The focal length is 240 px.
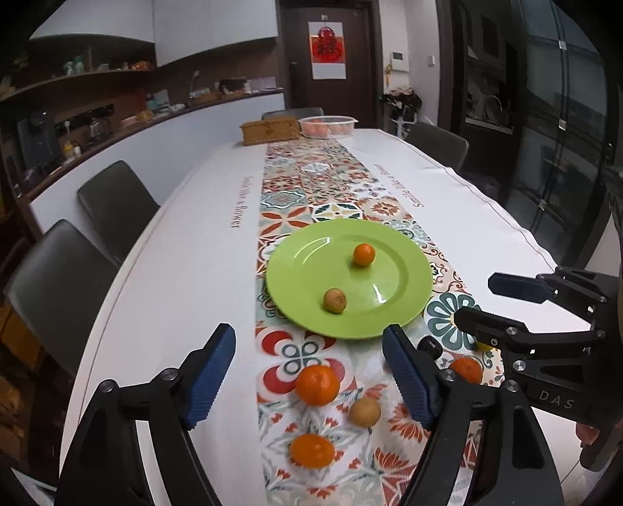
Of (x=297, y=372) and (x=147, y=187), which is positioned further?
(x=147, y=187)

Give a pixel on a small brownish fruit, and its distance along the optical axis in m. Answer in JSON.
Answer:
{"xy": [335, 299], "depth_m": 0.262}

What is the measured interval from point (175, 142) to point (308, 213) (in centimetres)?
165.0

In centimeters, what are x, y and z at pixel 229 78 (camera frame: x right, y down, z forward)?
(-70.4, -166.6, 156.9)

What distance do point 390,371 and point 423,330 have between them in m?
0.067

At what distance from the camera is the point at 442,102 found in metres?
1.387

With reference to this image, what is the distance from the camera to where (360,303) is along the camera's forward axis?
0.283 metres

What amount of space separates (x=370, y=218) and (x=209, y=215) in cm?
34.1

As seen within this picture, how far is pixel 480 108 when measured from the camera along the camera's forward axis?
69.49 inches

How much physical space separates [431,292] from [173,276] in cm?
38.1

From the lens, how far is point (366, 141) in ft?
2.930

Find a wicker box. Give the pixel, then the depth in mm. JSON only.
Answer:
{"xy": [270, 129], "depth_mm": 930}

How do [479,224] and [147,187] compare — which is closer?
[479,224]

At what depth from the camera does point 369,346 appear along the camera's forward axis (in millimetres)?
243

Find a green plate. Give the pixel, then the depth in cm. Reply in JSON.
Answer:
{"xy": [311, 253], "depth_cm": 35.4}

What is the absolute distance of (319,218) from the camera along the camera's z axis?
1.451ft

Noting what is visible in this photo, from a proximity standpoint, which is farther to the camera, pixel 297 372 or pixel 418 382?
pixel 297 372

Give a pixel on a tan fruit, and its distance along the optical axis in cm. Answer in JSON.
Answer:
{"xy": [364, 412], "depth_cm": 17.1}

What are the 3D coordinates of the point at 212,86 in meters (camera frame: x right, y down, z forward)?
(-0.873, -1.603, 1.587)

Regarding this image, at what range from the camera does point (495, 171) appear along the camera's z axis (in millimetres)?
1799

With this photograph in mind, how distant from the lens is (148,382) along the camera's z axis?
0.712ft
